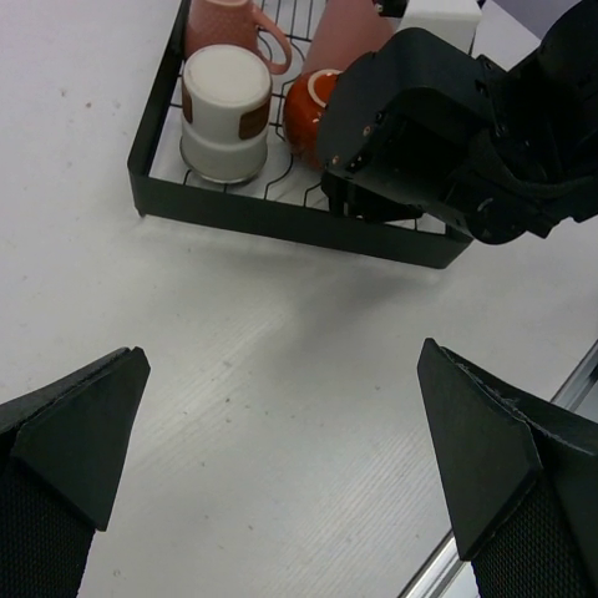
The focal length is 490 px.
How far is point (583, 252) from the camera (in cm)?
50.6
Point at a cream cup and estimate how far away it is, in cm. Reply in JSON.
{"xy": [224, 112], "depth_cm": 35.4}
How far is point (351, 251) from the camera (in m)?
0.425
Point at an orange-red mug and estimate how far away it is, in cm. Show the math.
Pixel: (303, 111)
Endpoints: (299, 157), (314, 73)
Apparent size = √((314 − 299)² + (157 − 73)²) = 85 px
Real size ≈ 7.0 cm
Depth = focal length × real size ÷ apparent size = 490 × 7.0 ÷ 85 = 40.4 cm
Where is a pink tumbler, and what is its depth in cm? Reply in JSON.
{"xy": [349, 31], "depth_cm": 40.4}
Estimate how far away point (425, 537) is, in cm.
36.5
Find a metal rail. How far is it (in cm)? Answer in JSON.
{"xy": [582, 385], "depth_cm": 44.1}
